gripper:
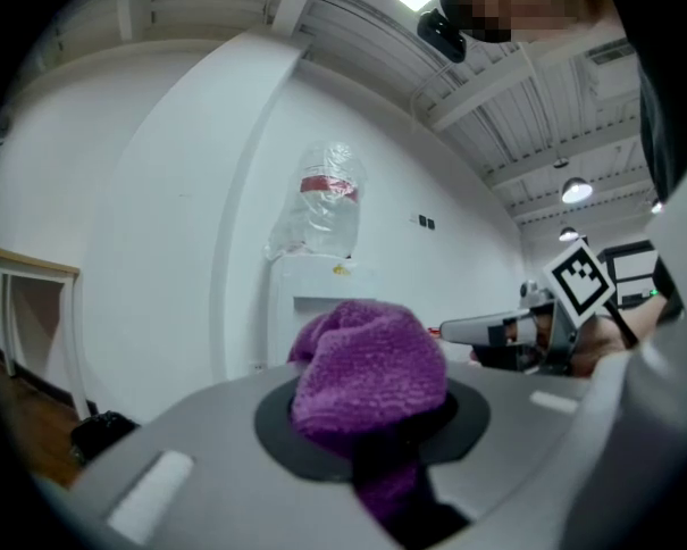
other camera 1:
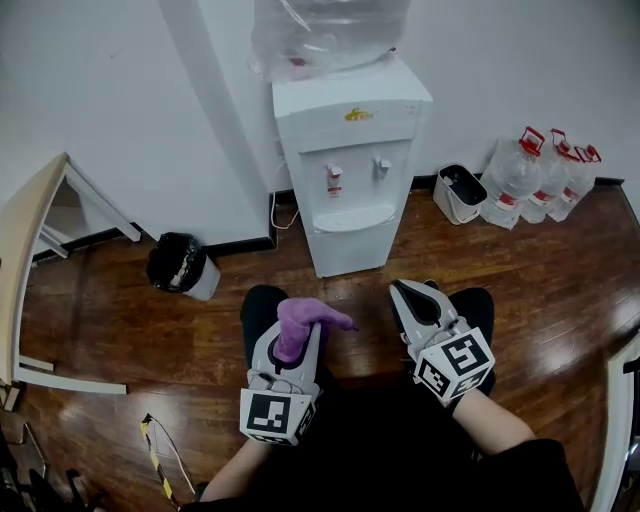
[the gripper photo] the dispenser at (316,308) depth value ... 43.0 cm
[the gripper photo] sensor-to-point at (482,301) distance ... 165.9 cm
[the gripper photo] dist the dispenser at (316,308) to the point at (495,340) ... 37.3 cm
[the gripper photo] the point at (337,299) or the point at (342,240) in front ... the point at (337,299)
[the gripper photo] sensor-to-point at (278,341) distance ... 36.2 cm
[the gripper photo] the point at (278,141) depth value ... 80.0 cm
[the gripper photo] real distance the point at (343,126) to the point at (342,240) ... 110.3 cm
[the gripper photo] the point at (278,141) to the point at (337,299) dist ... 97.0 cm
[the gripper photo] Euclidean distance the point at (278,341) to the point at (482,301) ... 220.5 cm
